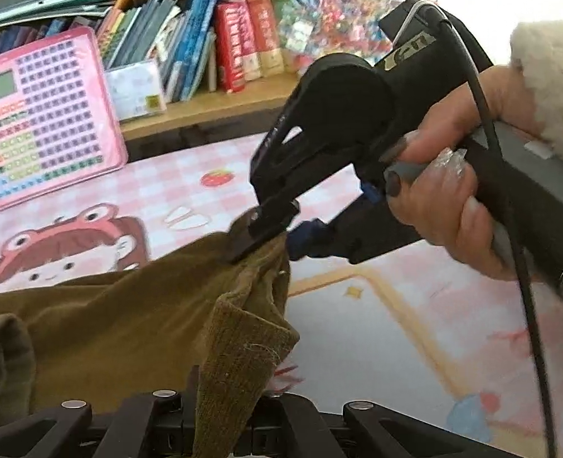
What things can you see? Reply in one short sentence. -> I can see an olive-brown cloth, a hand holding a black gripper, a pink-framed board, a row of books and a pink checked table covering.
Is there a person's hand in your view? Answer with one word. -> Yes
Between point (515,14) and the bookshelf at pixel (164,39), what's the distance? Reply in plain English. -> The distance separating point (515,14) and the bookshelf at pixel (164,39) is roughly 486 mm.
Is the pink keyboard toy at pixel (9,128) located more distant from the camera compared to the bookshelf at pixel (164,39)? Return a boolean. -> False
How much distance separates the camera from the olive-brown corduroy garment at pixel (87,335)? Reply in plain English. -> From where the picture was taken, the olive-brown corduroy garment at pixel (87,335) is about 248 mm away.
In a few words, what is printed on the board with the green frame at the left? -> Its frame is pink, with rows of small symbols.
